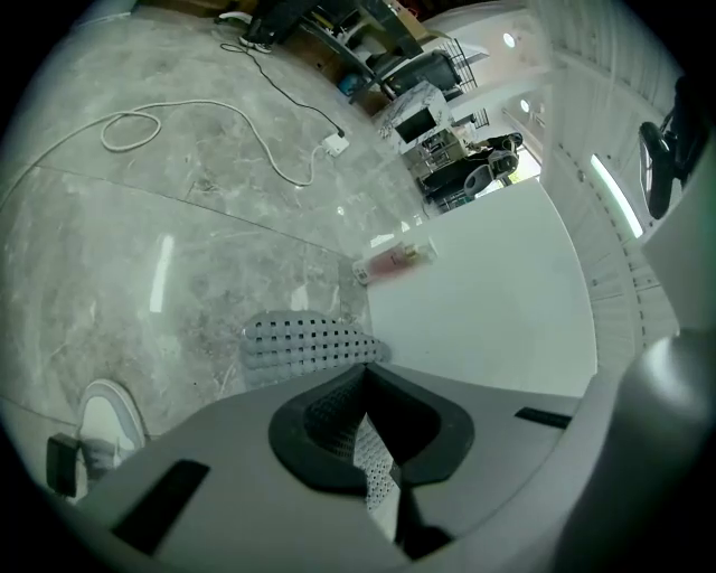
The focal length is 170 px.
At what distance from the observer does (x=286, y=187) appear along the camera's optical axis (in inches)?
16.42

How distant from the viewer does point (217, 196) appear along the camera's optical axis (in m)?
0.270

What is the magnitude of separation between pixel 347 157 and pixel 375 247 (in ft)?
1.827

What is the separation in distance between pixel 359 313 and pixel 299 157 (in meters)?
0.563

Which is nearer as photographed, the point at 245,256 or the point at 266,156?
the point at 245,256

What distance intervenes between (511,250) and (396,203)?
3.001 feet

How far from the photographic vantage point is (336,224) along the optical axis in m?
0.536

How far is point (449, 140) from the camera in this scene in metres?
1.699

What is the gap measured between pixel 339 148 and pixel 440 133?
88.58 inches

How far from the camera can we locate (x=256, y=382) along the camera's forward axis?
0.830 ft

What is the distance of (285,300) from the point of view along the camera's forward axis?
0.344 metres

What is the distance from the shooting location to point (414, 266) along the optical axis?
455 mm

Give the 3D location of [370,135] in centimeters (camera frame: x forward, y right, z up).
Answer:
(120.8, 10.0, 129.5)

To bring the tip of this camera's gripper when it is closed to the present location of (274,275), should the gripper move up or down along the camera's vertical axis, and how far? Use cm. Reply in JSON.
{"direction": "up", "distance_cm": 6.9}

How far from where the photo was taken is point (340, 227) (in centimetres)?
55.0

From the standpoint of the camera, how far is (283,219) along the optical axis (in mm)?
388

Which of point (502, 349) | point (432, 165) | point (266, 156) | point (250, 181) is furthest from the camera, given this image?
point (432, 165)

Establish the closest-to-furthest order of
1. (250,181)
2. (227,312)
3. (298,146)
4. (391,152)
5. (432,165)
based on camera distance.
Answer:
1. (227,312)
2. (250,181)
3. (298,146)
4. (391,152)
5. (432,165)

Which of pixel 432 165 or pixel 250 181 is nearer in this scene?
pixel 250 181

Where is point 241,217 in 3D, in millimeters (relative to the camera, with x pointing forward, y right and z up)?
(306, -253, 141)

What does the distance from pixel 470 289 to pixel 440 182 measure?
8.342 feet

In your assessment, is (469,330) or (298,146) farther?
(298,146)

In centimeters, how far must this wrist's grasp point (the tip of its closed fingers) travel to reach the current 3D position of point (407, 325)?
37.0

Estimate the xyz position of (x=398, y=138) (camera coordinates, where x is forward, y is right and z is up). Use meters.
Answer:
(1.553, 0.447, 1.653)

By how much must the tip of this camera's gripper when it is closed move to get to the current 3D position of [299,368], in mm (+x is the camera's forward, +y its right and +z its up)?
(208, -132, -123)

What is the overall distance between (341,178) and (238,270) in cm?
56.7

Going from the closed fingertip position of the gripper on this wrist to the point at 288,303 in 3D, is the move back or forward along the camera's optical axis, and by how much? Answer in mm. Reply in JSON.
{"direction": "forward", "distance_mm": 236}
